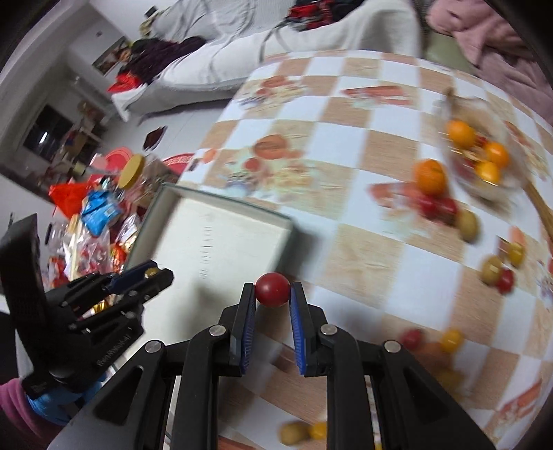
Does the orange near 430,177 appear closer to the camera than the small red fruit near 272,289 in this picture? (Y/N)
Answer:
N
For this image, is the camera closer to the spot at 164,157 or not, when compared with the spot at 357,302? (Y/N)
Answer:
N
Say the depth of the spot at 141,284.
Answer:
About 6.0 inches
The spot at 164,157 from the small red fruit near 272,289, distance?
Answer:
About 66.7 inches
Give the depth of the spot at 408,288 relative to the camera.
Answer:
About 6.0 inches
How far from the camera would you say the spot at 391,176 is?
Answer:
About 7.4 inches
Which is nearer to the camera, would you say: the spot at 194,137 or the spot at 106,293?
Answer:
The spot at 106,293
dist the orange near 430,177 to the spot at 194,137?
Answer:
About 60.8 inches
